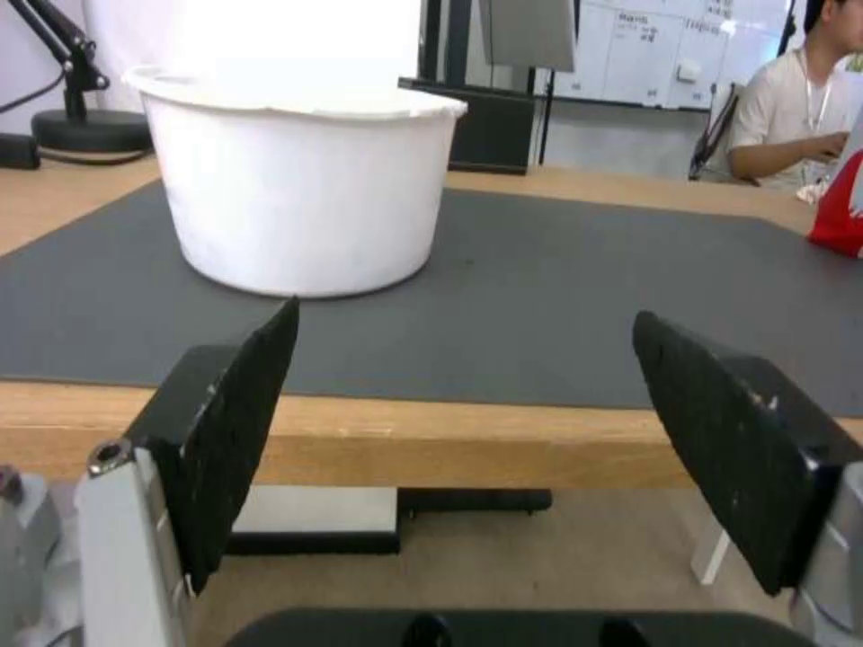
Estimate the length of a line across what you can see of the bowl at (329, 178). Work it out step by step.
Actual size ≈ 18.8 cm
Opposite edges: (161, 178), (445, 178)
Size in pixels = 445 - 161 = 284 px
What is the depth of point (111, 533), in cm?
6.5
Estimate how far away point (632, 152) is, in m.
3.141
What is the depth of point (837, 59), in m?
1.803
